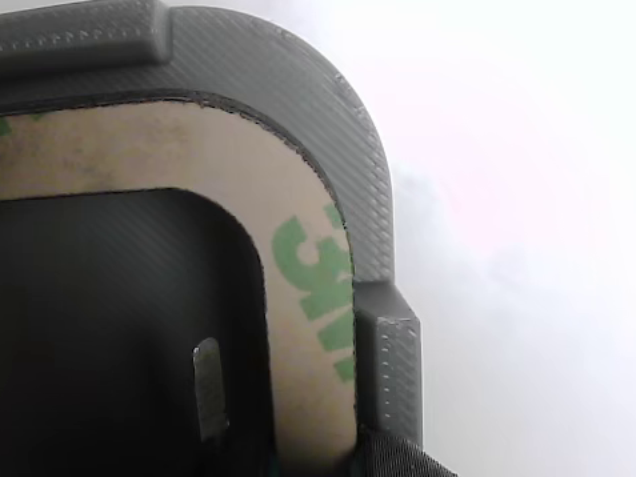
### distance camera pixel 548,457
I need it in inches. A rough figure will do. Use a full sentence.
The distance from the camera to pixel 548,457 is 8 inches.

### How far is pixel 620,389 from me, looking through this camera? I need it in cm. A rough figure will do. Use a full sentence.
From where the picture was taken, pixel 620,389 is about 21 centimeters away.

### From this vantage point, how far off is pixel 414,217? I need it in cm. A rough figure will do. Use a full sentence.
Seen from the camera, pixel 414,217 lies at a depth of 20 centimeters.

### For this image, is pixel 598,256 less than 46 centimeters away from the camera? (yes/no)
yes

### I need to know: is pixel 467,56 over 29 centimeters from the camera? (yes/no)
no

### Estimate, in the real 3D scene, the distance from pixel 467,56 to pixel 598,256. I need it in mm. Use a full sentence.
Pixel 467,56 and pixel 598,256 are 54 millimeters apart.

